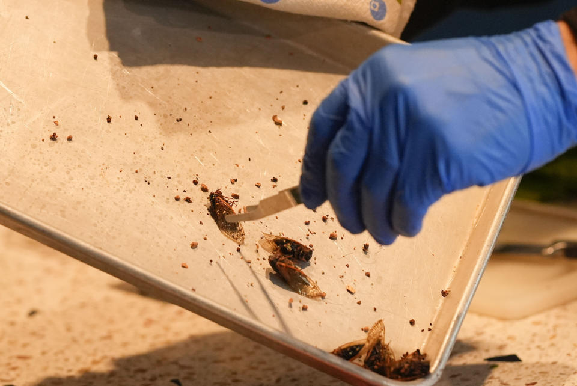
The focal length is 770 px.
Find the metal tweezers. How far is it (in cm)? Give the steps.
Position in the image: (269, 205)
Edge pixels: (227, 221), (300, 193)
Size in pixels = √((300 - 227)² + (221 - 193)²) = 78 px
True size ≈ 4.2 cm
Distance = focal length × true size / size in pixels = 770 × 4.2 / 78 = 41.5 cm
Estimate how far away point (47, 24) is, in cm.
49.5
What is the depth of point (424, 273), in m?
0.476
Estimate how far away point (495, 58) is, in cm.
39.3
